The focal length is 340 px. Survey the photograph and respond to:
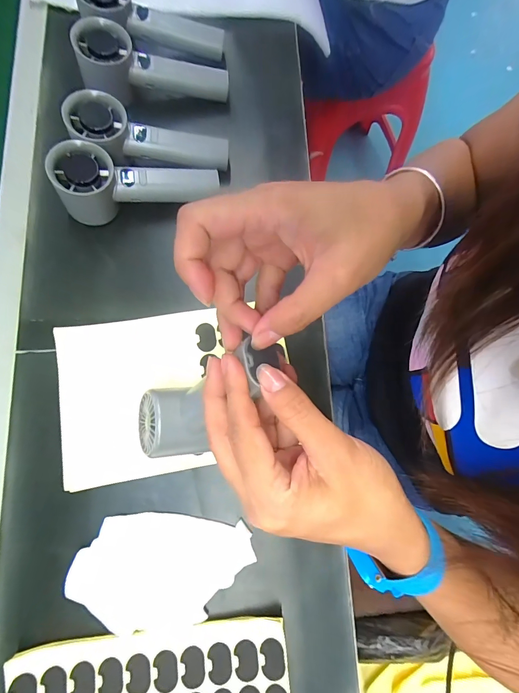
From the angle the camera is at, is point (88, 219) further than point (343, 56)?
No

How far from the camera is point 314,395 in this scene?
341 millimetres

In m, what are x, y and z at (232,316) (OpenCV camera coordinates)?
(-0.015, -0.017, 0.187)

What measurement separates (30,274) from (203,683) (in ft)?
1.30

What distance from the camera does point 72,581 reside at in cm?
28.3

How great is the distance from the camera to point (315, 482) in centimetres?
16.6

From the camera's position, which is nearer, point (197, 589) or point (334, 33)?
point (197, 589)

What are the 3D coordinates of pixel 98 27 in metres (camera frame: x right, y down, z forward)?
(-0.163, -0.321, 0.343)

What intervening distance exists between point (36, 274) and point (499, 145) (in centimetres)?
41.9

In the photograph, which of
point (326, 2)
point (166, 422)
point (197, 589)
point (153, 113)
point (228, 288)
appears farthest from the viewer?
point (326, 2)

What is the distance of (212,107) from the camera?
39.7 cm

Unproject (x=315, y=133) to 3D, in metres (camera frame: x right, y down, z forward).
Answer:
(0.146, -0.552, 0.887)

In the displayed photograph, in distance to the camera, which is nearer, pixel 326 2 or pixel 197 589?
pixel 197 589

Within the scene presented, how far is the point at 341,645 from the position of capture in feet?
0.96

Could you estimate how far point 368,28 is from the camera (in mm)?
553

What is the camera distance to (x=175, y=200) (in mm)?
355

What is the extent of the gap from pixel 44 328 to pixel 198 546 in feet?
0.83

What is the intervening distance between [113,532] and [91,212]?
12.08 inches

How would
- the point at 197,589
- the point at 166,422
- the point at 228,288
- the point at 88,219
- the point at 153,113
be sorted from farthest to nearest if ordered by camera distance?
1. the point at 153,113
2. the point at 88,219
3. the point at 197,589
4. the point at 166,422
5. the point at 228,288

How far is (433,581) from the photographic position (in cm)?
18.8

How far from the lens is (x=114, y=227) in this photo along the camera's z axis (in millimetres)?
358

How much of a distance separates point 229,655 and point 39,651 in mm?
152

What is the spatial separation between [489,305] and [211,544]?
0.952 feet
